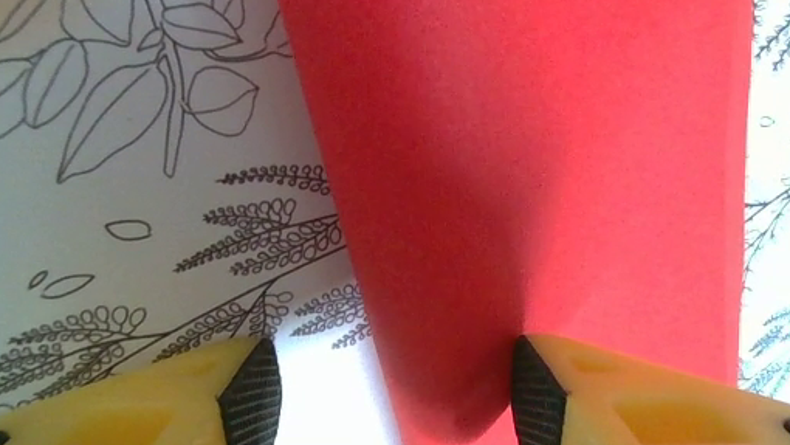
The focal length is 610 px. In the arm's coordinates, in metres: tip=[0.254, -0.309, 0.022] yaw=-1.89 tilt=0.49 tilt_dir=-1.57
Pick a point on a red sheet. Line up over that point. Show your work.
Red sheet: at (556, 202)
Where the gripper would land: (386, 353)
Offset right in the image ≈ 0.027 m
Offset up in the image ≈ 0.023 m
Image right, in the arm's axes = (cos(yaw), sin(yaw)) = (cos(-1.89), sin(-1.89)) = (-0.314, -0.949)
Image up, in the arm's axes = (-sin(yaw), cos(yaw)) = (0.949, -0.314)
Move = offset right * image right + offset up * image up = 0.027 * (-0.314, -0.949) + 0.023 * (0.949, -0.314) = (0.013, -0.033) m
New position = tip + move = (0.254, -0.309) + (0.013, -0.033) = (0.267, -0.342) m
Length of the move = sqrt(0.013^2 + (-0.033)^2) = 0.035 m
Lined up already (within 0.02 m)? 0.035 >= 0.02, so no
